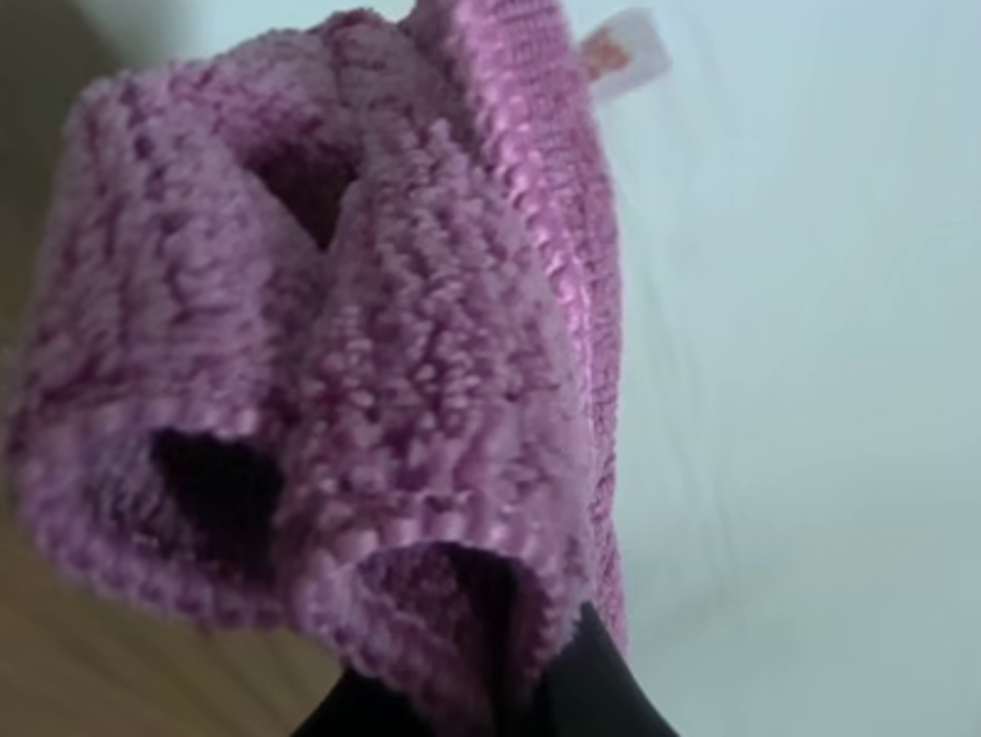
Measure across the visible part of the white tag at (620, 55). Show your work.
True span ~ 2.6 cm
Edges: (606, 22), (635, 87)
Span in the image = sqrt((635 - 606)**2 + (87 - 22)**2) = 71 px
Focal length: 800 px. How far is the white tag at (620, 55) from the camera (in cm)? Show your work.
Depth = focal length * true span / span in the image = 800 * 2.6 / 71 = 29.3 cm
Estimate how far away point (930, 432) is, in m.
0.427
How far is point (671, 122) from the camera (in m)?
0.296
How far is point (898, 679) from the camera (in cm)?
66.6
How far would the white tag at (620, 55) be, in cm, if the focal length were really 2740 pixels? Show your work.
Depth = focal length * true span / span in the image = 2740 * 2.6 / 71 = 100.3 cm
